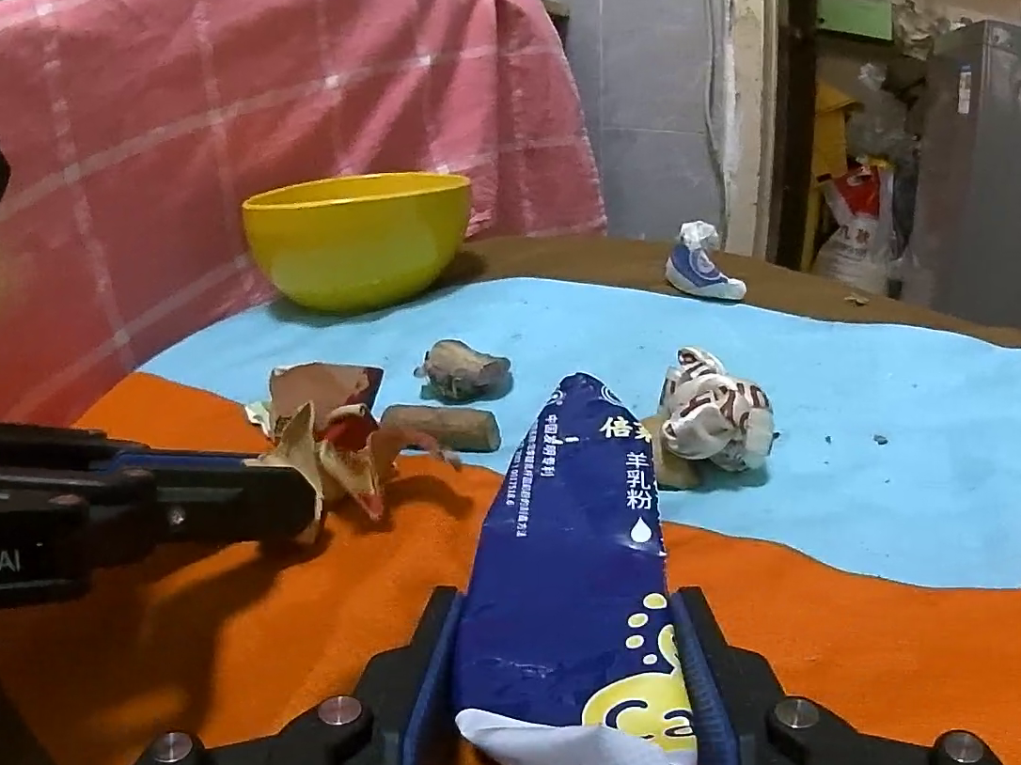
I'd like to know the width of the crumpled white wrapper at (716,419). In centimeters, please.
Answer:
Maybe 2.8 cm.
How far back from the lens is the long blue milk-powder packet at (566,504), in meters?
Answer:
It's roughly 0.142 m from the lens.
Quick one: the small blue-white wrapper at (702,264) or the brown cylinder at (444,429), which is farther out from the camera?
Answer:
The small blue-white wrapper, it's more distant.
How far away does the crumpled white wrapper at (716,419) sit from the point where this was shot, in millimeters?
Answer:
Estimated at 163 mm.
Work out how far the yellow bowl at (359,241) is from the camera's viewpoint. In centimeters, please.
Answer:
26.2 cm or so.
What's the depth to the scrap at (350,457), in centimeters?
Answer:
The camera is 14.2 cm from the scrap at (350,457).
